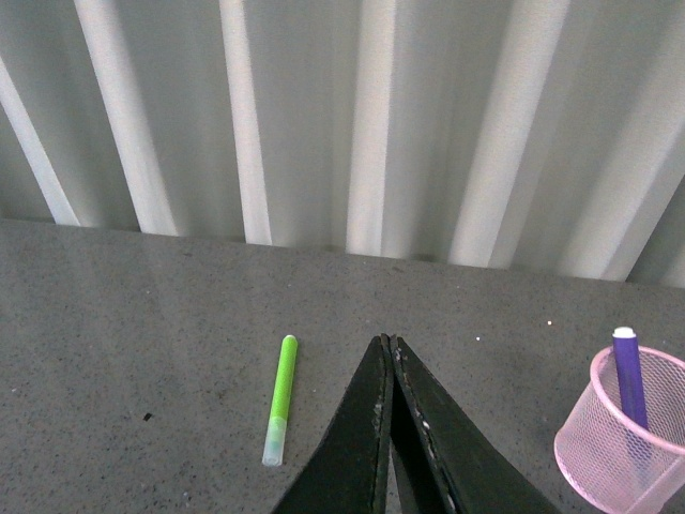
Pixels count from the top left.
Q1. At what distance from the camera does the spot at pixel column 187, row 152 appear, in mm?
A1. 564 millimetres

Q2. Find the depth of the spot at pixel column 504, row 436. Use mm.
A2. 369 millimetres

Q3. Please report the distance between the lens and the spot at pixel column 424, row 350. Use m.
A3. 0.451 metres

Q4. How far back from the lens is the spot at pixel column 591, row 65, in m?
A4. 0.452 metres

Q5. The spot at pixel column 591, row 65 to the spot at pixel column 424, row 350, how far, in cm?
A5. 35.2 centimetres

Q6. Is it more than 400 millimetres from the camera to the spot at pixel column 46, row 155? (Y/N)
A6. Y

